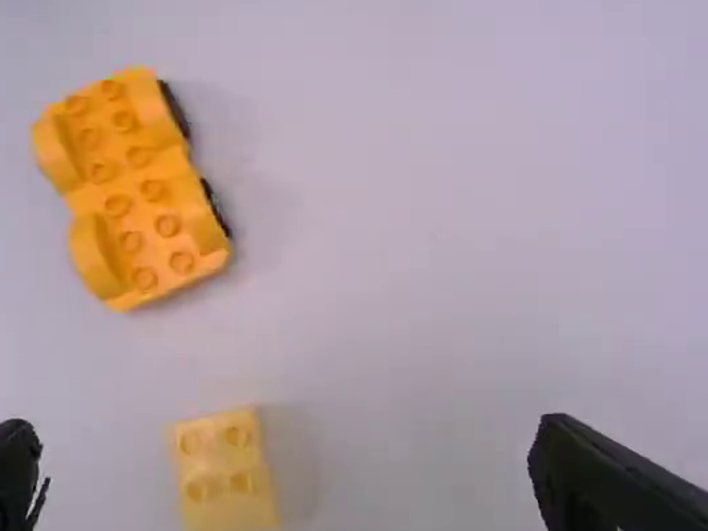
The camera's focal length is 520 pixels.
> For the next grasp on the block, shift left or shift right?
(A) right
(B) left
B
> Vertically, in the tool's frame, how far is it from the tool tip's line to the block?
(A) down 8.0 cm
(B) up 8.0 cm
A
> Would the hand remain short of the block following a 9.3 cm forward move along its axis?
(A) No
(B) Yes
A
